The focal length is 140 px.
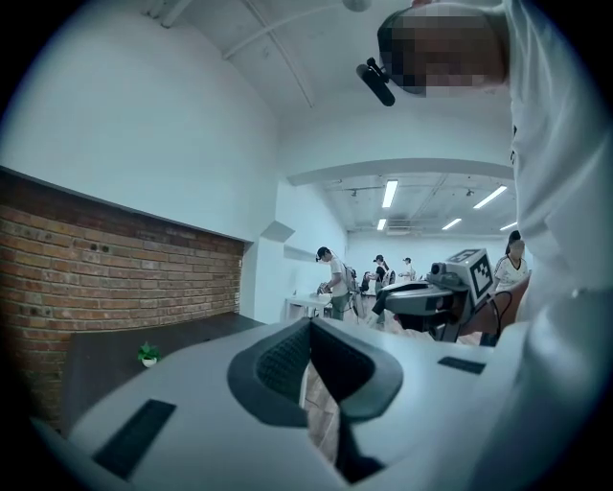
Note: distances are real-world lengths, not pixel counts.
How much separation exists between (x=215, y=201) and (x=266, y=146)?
3.146 feet

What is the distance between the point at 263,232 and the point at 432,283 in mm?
1260

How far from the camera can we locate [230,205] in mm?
1044

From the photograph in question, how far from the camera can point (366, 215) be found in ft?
15.228

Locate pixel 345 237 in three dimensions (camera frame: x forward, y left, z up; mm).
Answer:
(5328, -1448, 314)

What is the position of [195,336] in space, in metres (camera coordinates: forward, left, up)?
(0.649, 0.657, -0.536)

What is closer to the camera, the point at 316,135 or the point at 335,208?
the point at 316,135

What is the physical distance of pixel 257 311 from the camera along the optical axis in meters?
1.219

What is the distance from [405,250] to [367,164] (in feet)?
16.310

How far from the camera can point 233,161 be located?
1029 millimetres

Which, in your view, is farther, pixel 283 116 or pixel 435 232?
pixel 435 232

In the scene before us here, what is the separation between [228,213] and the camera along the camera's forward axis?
3.383 ft

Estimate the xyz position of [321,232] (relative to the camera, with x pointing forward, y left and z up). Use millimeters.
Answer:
(3007, -305, 276)

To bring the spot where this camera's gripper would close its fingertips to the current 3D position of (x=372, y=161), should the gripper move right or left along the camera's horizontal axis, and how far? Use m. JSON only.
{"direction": "right", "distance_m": 0.562}

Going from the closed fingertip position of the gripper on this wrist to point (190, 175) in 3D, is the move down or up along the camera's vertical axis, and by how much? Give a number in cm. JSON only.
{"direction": "up", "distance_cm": 50.6}

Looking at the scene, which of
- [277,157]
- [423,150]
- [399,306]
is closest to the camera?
[399,306]

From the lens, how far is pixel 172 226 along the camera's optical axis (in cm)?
74.6

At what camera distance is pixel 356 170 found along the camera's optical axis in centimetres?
124.8

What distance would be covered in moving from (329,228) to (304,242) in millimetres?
1420

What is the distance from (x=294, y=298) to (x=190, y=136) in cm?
208.9

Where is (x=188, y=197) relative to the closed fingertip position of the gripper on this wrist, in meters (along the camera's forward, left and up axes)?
(0.621, 0.748, 0.358)

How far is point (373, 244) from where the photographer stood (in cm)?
527.0

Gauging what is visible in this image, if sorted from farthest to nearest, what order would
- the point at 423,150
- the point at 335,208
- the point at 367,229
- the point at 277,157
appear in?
the point at 367,229 → the point at 335,208 → the point at 277,157 → the point at 423,150

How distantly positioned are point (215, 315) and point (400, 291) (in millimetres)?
1301

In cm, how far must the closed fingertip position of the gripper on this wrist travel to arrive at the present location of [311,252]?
245.7

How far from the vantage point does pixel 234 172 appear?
1050mm

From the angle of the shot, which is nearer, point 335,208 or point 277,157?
point 277,157
